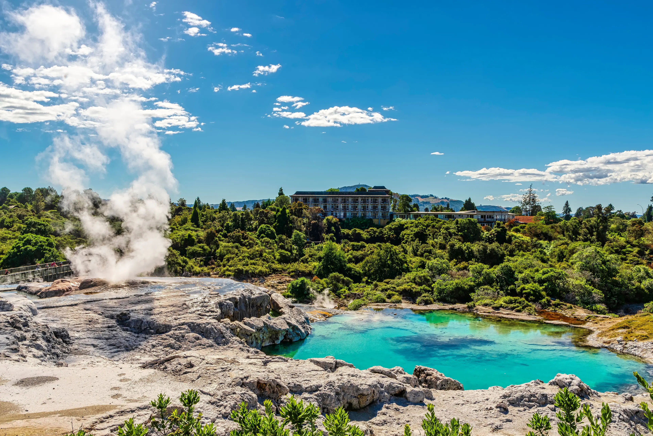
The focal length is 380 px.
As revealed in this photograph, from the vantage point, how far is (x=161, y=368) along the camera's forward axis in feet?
51.8

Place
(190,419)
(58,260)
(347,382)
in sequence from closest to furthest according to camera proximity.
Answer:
(190,419) < (347,382) < (58,260)

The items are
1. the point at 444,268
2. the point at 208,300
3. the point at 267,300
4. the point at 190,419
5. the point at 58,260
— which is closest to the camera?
the point at 190,419

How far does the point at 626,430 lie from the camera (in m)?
12.4

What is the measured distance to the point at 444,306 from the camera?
4178cm

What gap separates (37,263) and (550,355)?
4646 centimetres

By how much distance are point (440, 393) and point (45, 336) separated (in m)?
18.1

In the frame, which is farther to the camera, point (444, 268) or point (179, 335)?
point (444, 268)

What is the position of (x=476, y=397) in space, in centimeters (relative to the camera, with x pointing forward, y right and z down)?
(1605, 636, 761)

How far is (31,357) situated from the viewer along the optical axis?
15.9m

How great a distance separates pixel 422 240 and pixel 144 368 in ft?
174

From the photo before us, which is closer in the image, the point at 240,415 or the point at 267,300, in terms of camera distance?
the point at 240,415

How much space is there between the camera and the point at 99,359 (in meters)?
16.9

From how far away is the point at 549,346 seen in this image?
28.7 meters

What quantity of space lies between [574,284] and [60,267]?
4955 cm

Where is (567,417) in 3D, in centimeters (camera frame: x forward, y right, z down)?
(841, 535, 443)

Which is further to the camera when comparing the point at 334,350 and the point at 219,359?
the point at 334,350

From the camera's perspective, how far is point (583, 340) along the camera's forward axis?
2984 centimetres

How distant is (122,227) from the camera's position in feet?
124

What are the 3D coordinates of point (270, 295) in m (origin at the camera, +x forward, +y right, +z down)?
(33.09, -4.87, 6.76)

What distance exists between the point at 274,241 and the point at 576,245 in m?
42.8

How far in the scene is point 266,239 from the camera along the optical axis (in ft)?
193

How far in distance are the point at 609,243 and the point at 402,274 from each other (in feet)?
99.1
